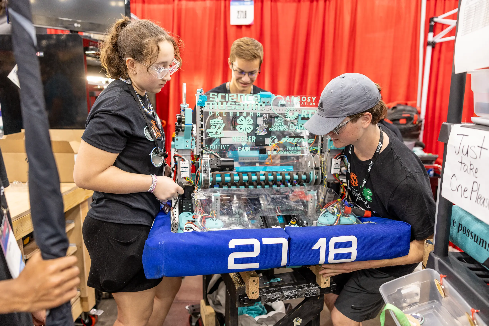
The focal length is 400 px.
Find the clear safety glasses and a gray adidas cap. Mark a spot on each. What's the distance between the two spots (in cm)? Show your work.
Clear safety glasses: at (162, 69), depth ≈ 124.8 cm
Gray adidas cap: at (342, 101), depth ≈ 133.0 cm
Offset across the image ≈ 59.8 cm
Depth offset = 133.0 − 124.8 = 8.2 cm
Total distance = √(offset across the image² + depth offset²) = √(59.8² + 8.2²) = 60.4 cm
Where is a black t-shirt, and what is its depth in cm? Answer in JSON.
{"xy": [394, 190], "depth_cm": 132.2}
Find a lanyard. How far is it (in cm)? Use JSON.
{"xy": [149, 126], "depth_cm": 125.7}
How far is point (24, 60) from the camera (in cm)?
63.3
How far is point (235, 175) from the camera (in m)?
1.543
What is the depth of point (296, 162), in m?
1.648
